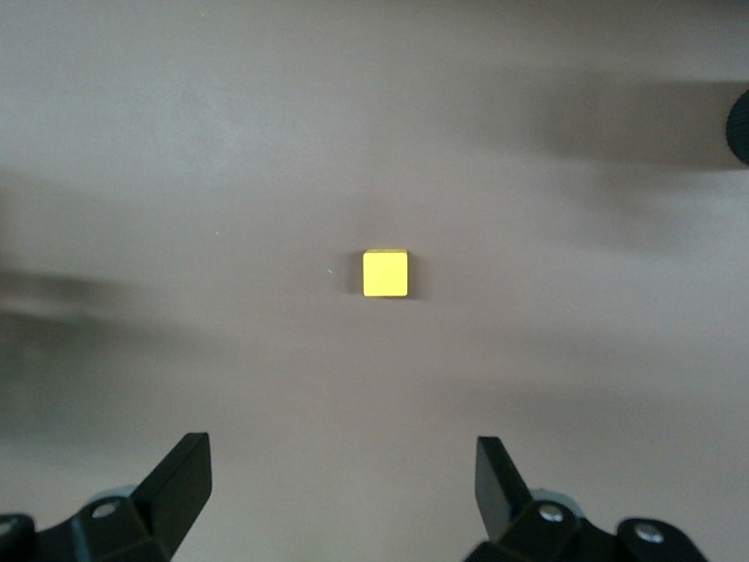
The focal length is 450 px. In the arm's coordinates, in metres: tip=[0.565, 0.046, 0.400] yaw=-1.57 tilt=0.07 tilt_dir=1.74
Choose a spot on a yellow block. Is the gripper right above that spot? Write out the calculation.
Yellow block: at (386, 266)
Where the gripper would land: (386, 295)
Gap right in the image: about 0.000 m
Gap up in the image: about 0.033 m
Image right, in the arm's axes = (cos(yaw), sin(yaw)) = (cos(-1.57), sin(-1.57)) = (0.001, -1.000)
Image up, in the arm's axes = (-sin(yaw), cos(yaw)) = (1.000, 0.001)
Move = gap right * image right + gap up * image up = 0.000 * (0.001, -1.000) + 0.033 * (1.000, 0.001) = (0.033, 0.000) m
Target = tip + move = (0.565, 0.046) + (0.033, 0.000) = (0.598, 0.046) m
Length of the move = sqrt(0.033^2 + 0.000^2) = 0.033 m
Lined up (within 0.02 m)? 0.033 >= 0.02, so no
